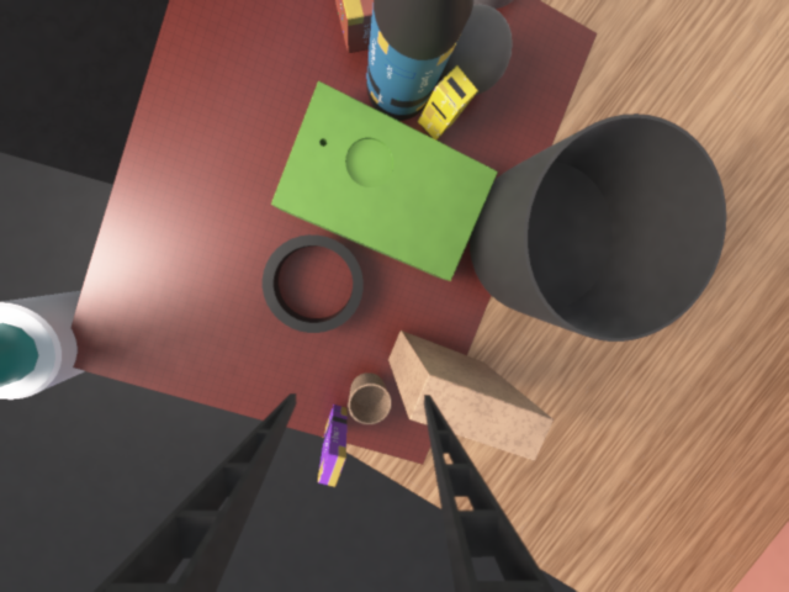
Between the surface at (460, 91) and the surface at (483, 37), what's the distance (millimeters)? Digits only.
51

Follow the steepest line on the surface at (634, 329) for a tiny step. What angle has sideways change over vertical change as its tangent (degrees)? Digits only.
2

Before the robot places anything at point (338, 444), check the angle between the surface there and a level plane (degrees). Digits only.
90

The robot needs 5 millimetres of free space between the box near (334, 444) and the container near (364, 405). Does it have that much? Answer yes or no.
yes

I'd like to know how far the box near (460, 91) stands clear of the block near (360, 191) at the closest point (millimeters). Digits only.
17

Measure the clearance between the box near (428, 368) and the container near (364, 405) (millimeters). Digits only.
19

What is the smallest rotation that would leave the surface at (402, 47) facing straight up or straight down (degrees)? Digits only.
90

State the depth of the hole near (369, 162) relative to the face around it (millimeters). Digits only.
4

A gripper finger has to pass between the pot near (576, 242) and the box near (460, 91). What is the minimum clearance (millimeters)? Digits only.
72

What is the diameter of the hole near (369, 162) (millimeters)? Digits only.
43

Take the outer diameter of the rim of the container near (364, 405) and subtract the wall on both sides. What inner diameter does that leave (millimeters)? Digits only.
40

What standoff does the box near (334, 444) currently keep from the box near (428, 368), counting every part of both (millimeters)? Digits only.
71

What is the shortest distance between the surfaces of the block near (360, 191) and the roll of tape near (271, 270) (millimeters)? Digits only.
7

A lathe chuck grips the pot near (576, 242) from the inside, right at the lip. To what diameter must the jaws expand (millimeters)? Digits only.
168

